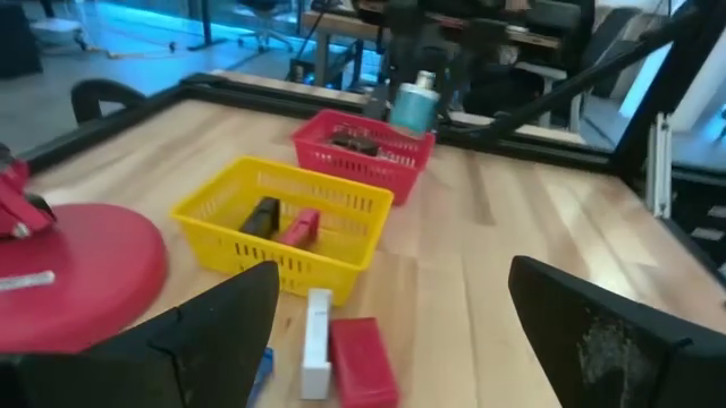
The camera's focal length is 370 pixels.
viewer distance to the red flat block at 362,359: 24 centimeters
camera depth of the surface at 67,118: 243 centimeters
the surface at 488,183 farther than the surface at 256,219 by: 19 centimeters
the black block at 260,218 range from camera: 32 centimeters
